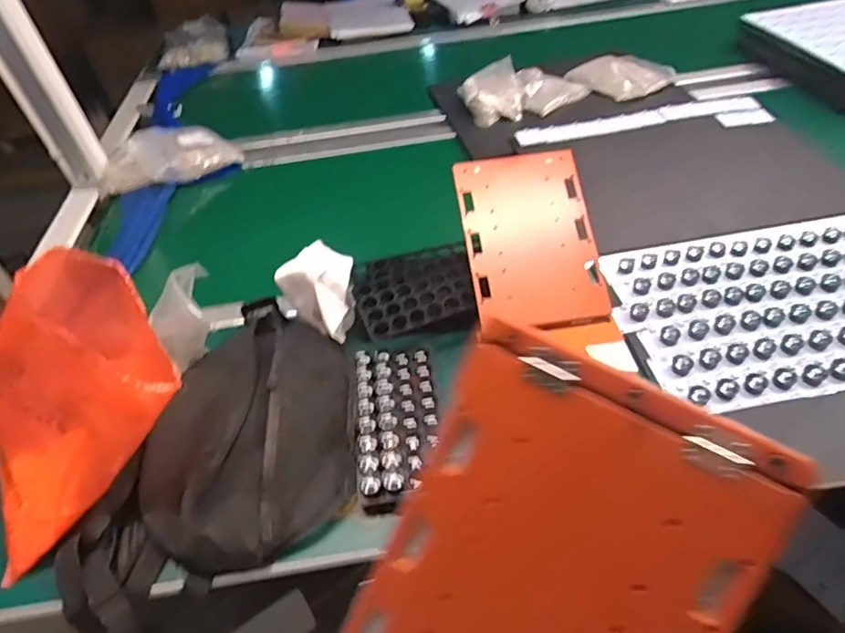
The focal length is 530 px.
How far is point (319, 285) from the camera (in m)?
0.65
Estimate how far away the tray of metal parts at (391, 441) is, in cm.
59.7
